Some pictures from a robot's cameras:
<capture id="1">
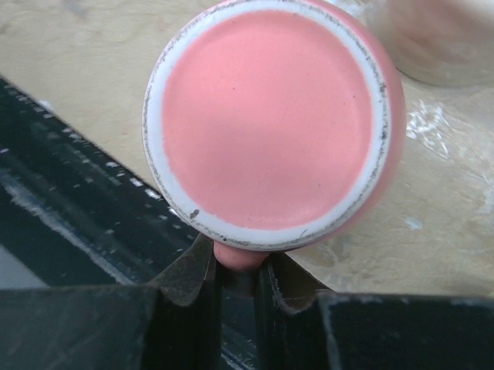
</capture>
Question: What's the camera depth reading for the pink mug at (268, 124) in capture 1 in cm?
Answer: Approx. 7.2 cm.

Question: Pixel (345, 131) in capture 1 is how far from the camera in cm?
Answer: Approx. 6.9 cm.

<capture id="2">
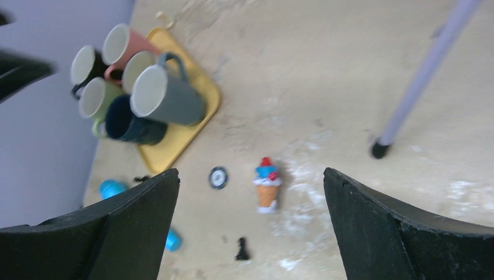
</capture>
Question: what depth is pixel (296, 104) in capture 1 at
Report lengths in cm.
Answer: Approx. 7.1 cm.

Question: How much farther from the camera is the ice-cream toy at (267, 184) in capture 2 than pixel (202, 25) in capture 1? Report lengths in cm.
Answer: 27.8 cm.

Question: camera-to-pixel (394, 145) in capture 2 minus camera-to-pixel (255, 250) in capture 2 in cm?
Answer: Approx. -6.5 cm.

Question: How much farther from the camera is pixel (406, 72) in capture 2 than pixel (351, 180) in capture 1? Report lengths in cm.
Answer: 25.4 cm.

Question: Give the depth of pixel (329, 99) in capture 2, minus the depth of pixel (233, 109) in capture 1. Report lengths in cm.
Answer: 29.4 cm.

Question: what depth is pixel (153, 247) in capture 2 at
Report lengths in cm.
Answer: Approx. 11.1 cm.

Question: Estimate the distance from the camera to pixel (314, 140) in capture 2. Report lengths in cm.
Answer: Approx. 36.6 cm.

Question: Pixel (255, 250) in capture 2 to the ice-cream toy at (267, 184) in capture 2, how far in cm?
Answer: Approx. 10.9 cm.

